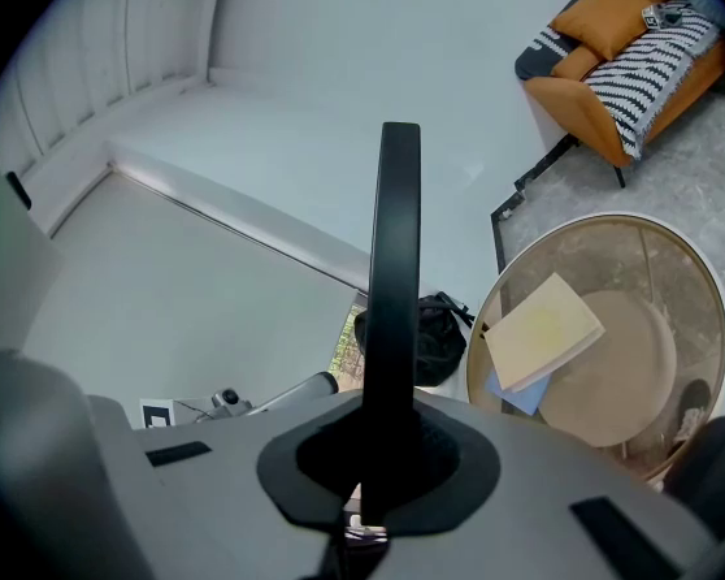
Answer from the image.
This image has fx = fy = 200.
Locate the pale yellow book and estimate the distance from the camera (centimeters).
(542, 329), 29.6cm
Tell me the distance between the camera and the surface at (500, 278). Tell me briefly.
Depth: 54.2cm.
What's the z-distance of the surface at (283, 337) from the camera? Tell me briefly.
Roughly 74.9cm.
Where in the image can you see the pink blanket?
I can't see the pink blanket here.
